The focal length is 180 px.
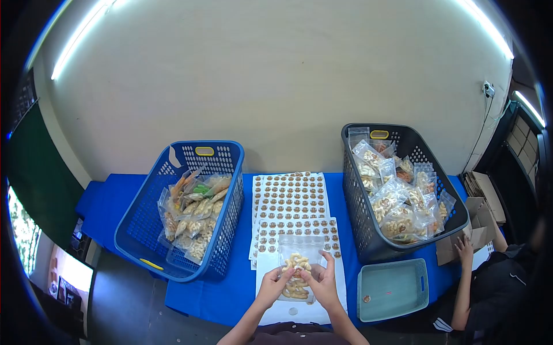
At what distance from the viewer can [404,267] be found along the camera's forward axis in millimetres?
504

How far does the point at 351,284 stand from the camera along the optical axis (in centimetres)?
55.6

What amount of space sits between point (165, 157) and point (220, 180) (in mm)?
297

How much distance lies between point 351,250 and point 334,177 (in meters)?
0.421

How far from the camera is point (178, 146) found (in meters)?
0.741

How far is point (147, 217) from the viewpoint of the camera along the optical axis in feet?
1.889

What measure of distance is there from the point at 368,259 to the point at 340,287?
0.508ft

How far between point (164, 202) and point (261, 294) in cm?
62.0

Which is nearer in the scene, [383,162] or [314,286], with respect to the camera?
[314,286]

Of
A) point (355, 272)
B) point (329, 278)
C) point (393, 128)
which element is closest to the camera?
point (329, 278)

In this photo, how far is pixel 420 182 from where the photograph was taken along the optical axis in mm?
589

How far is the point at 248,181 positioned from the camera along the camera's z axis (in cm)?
97.2

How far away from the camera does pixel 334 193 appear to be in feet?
2.861

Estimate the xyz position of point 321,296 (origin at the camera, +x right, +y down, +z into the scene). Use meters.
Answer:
(0.088, 0.254, 0.298)

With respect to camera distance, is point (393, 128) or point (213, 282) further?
point (393, 128)

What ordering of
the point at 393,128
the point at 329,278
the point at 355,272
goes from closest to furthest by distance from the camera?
the point at 329,278
the point at 355,272
the point at 393,128

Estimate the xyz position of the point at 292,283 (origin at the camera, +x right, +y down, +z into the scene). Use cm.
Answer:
(2.8, 24.6, 34.6)

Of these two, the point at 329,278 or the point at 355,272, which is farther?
the point at 355,272

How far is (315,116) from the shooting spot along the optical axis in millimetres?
805

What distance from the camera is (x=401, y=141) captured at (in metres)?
0.731

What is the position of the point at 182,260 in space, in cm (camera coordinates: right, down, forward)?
(-43.5, 38.2, 63.9)

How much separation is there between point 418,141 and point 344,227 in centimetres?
55.6

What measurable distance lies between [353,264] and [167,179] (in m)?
0.921
